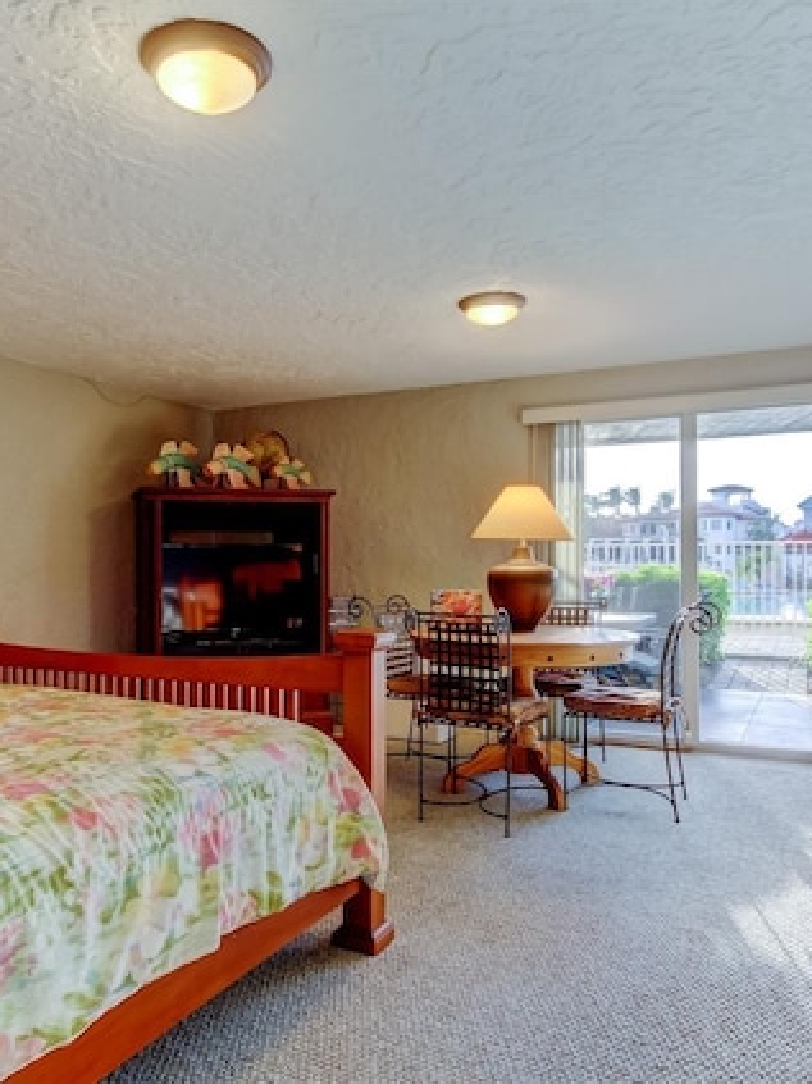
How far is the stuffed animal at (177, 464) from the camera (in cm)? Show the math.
Opposite edges: (147, 466), (201, 466)
Real size ≈ 32.3 cm
Size in the image = 201 − 147 = 54 px
Focal length ≈ 790 px
Depth = focal length × real size ÷ size in the image = 790 × 32.3 ÷ 54 = 472.5 cm
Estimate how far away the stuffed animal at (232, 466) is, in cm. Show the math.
Opposite edges: (203, 469), (259, 470)
Real size ≈ 34.8 cm
Size in the image = √((259 − 203)² + (470 − 469)²) = 56 px
Depth = focal length × real size ÷ size in the image = 790 × 34.8 ÷ 56 = 490.9 cm
